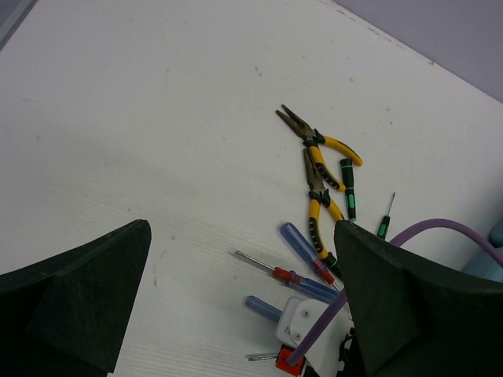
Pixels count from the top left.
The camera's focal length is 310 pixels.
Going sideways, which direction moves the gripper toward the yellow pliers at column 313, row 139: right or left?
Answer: right
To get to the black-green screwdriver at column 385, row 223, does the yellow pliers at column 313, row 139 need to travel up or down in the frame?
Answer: down
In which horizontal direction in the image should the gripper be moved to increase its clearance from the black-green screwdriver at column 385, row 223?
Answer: left
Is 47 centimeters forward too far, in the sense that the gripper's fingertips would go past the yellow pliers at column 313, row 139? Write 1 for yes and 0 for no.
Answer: 1
